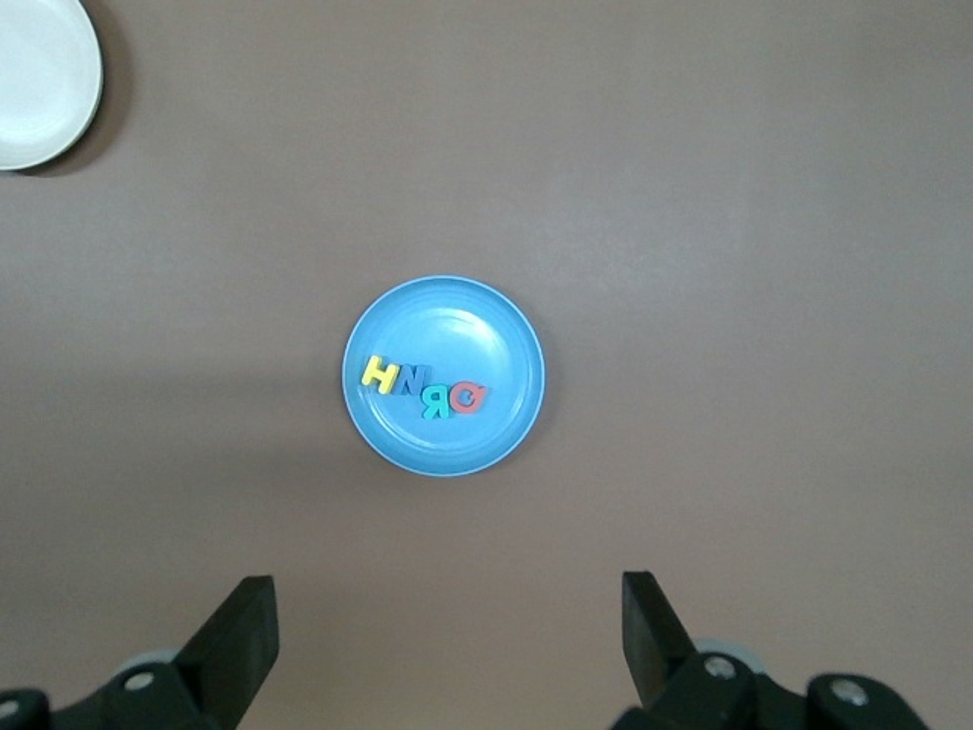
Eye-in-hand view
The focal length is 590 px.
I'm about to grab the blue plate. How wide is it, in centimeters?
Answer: 19.7 cm
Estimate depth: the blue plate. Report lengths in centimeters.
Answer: 59.3 cm
